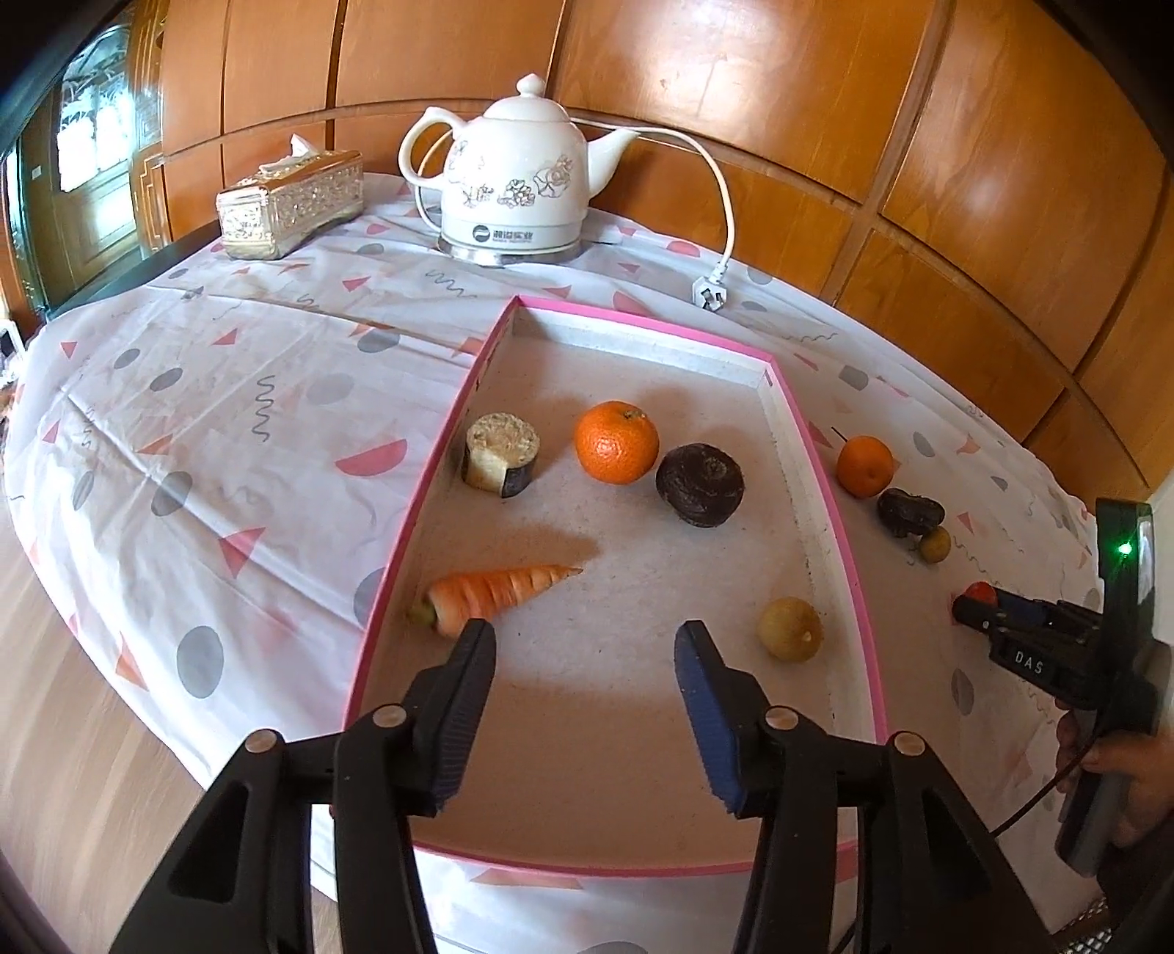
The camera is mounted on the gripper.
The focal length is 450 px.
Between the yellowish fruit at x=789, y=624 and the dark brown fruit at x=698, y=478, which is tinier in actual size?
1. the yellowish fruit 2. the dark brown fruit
1
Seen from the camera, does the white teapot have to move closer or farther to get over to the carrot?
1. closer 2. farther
1
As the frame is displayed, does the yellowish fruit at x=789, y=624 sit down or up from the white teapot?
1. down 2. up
1
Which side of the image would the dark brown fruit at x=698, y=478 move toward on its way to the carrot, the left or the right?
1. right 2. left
2
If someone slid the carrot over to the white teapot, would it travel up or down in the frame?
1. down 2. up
2
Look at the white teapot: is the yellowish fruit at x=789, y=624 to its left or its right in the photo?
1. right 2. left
1
